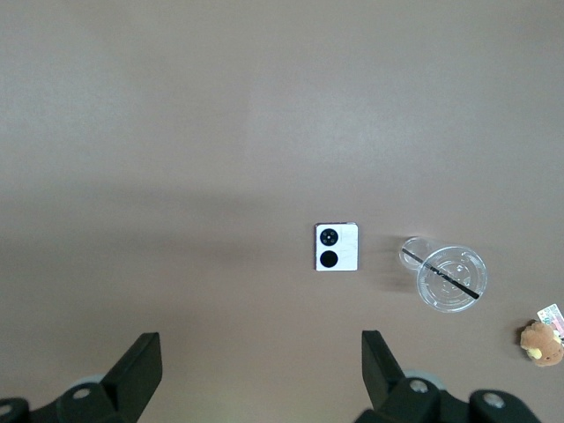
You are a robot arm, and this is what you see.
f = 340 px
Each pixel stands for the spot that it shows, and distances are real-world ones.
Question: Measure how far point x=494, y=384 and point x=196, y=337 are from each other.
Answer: Point x=196, y=337 lies at a distance from point x=494, y=384 of about 58.6 centimetres.

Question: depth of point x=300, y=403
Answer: The camera is separated from point x=300, y=403 by 67.0 centimetres.

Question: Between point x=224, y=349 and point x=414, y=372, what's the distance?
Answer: Measured point to point, point x=224, y=349 and point x=414, y=372 are 37.0 centimetres apart.

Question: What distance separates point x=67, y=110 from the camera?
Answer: The distance from the camera to point x=67, y=110 is 59.0 centimetres.

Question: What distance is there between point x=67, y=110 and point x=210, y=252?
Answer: A straight line from point x=67, y=110 to point x=210, y=252 would be 35.1 centimetres long.

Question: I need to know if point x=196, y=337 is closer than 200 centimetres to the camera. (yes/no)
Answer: Yes.

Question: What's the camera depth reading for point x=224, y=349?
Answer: In this image, the depth of point x=224, y=349 is roughly 65.4 centimetres.

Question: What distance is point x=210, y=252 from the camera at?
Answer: The depth of point x=210, y=252 is 62.5 centimetres.

